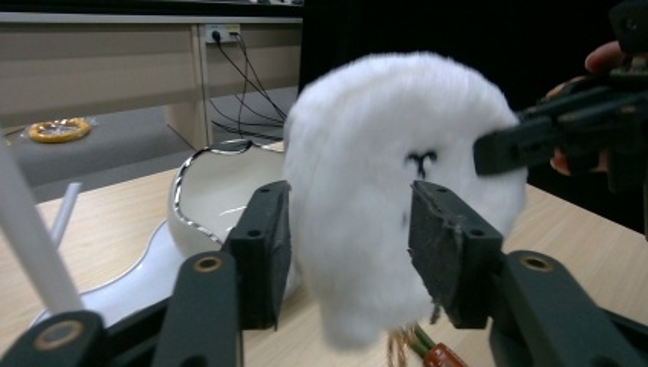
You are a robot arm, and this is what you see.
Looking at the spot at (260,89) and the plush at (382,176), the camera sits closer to the plush at (382,176).
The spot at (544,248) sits 40.0 cm from the camera.
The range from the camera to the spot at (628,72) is 18.5 cm.
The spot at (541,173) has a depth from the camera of 95.1 cm.
